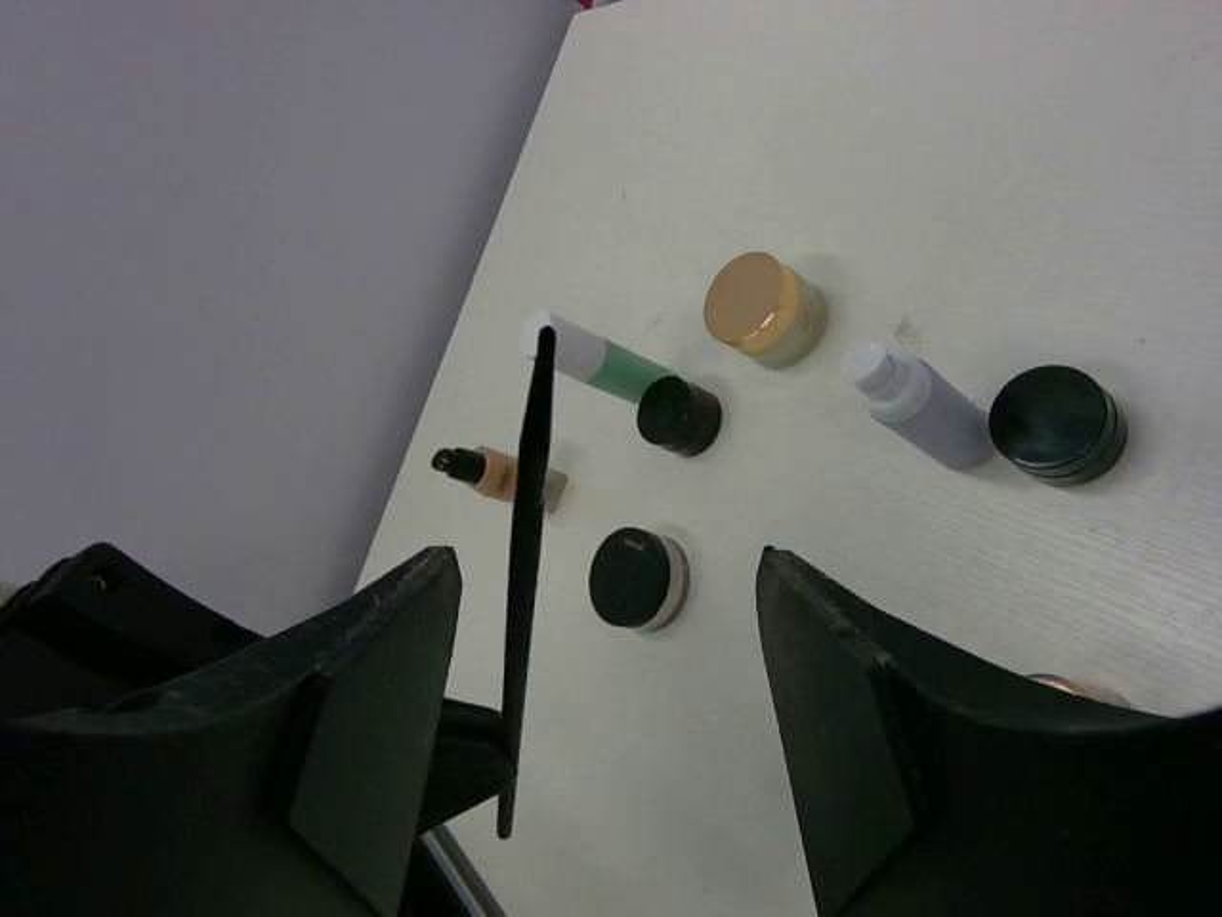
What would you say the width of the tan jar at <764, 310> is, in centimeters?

7.0

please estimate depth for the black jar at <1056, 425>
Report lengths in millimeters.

302

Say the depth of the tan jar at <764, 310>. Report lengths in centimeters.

41.0

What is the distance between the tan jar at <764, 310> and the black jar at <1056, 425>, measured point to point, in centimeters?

15.9

